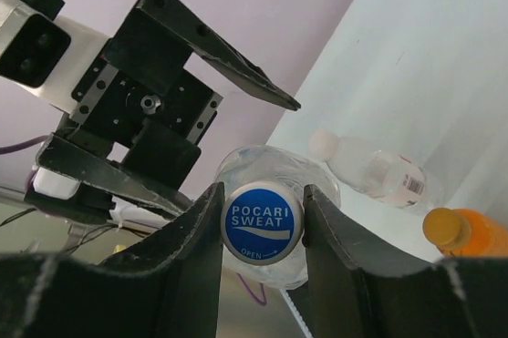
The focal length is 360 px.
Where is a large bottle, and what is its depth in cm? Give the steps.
Position in the image: (378, 174)
Opposite edges: (365, 193), (384, 152)
Apparent span = √((384 − 365)² + (193 − 152)²) = 45 px
True span ≈ 5.5 cm
Distance = focal length × true span / apparent span = 360 × 5.5 / 45 = 44.0 cm
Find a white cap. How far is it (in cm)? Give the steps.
Position in the image: (324, 142)
Opposite edges: (310, 138), (335, 151)
Apparent span = √((335 − 310)² + (151 − 138)²) = 28 px
True span ≈ 3.1 cm
Distance = focal length × true span / apparent span = 360 × 3.1 / 28 = 39.9 cm
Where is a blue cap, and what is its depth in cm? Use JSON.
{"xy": [263, 211], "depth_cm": 10.3}
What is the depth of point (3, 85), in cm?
67.9
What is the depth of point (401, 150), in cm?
57.6
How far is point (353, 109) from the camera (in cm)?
70.1
